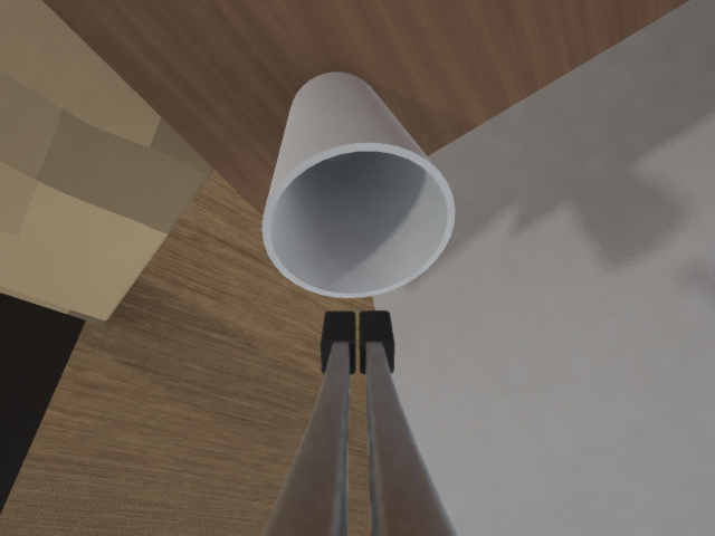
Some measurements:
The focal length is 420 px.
Operator: Is the cup at <353, 197> within a radius of 7 inches around the gripper fingertips? Reply YES or NO.
Robot: YES.
Operator: how far do the fingers have to go forward to get to point <615, 288>
I need it in inches.
Robot: 9.9 inches.
Operator: Point <569, 455> relative to the end effector axis, up/down, as seen from the wrist camera (inches)?
Robot: Down: 9.0 inches.
Operator: Along the approach axis only, how far from the fingertips to point <400, 274> (inches)?
Robot: 2.7 inches.
Operator: fingertips to point <569, 455>, forward component along the approach axis only (inches)?
Robot: 6.7 inches.
Operator: I need to center on point <400, 274>. Shift left or right?
Robot: Right.
Operator: Where does point <569, 455> sit, left or right, with respect to the gripper?
Robot: Right.
